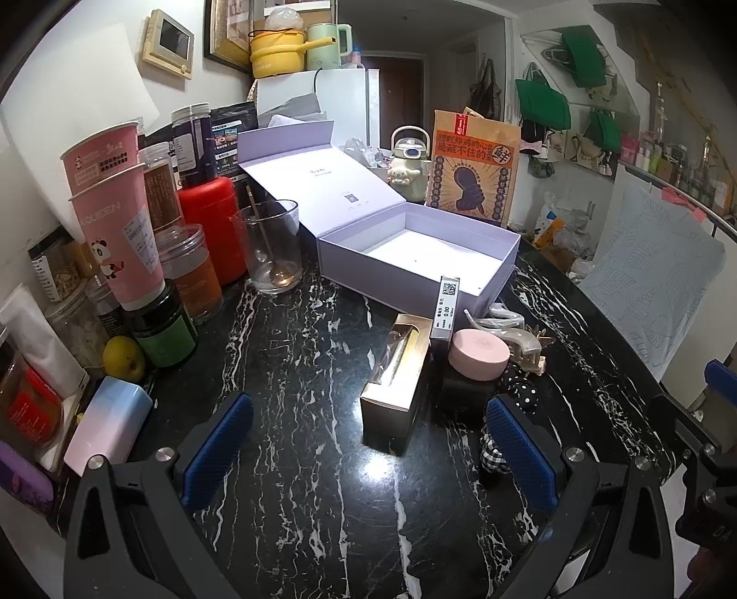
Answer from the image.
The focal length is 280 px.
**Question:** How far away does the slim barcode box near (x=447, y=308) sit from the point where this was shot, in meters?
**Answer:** The depth is 0.196 meters.

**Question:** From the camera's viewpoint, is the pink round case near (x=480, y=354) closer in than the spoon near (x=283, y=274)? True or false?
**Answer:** true

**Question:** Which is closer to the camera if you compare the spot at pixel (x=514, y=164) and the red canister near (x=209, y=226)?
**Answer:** The red canister near (x=209, y=226) is closer.

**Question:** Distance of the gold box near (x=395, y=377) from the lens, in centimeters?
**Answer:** I'd estimate 20.4 centimeters.

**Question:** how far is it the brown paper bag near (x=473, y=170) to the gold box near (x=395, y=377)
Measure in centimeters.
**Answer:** approx 39.5 centimeters

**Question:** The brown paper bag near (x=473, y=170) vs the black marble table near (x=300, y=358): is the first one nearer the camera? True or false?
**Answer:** false

